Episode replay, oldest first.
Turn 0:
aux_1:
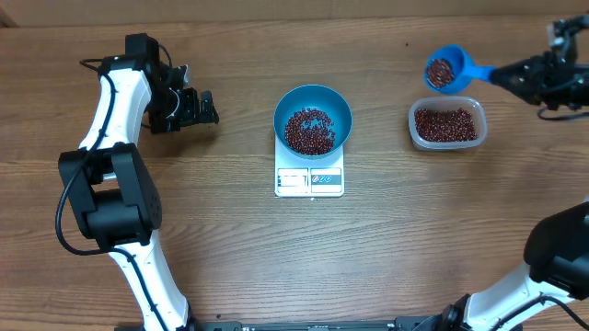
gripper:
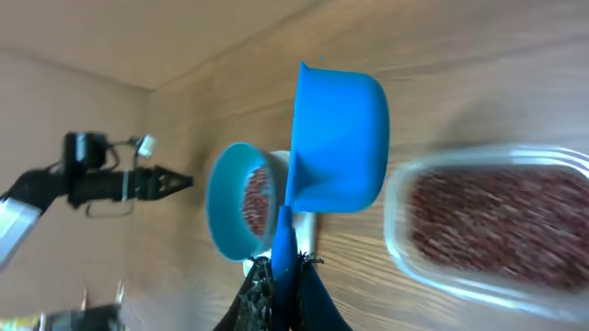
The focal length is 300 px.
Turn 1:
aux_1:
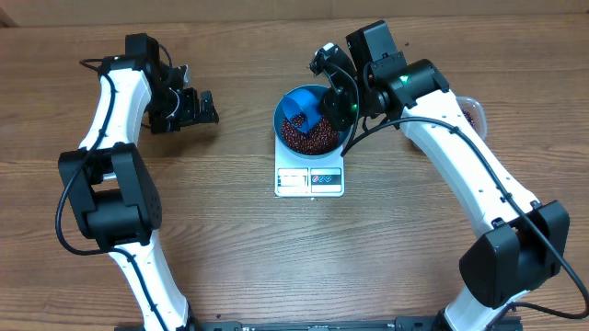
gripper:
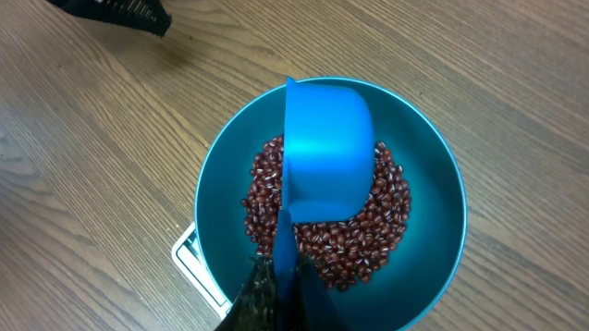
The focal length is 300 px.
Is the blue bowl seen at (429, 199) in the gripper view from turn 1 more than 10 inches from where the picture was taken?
Nope.

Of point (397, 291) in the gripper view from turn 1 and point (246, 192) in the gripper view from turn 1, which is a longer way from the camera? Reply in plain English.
point (246, 192) in the gripper view from turn 1

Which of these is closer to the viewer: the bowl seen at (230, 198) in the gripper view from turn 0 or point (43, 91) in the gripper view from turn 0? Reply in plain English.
The bowl seen at (230, 198) in the gripper view from turn 0 is closer to the camera.

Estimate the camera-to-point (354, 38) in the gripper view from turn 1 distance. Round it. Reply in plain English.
It's roughly 12 inches from the lens.

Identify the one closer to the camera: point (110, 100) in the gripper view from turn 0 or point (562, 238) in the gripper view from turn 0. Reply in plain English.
Going with point (562, 238) in the gripper view from turn 0.

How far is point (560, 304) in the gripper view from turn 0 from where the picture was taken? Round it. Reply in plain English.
Around 8 inches.

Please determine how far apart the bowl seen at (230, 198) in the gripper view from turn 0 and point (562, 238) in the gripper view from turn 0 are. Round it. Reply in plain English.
16 inches

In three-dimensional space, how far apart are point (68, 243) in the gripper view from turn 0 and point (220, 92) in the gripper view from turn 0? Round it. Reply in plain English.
Straight line: 29 inches.

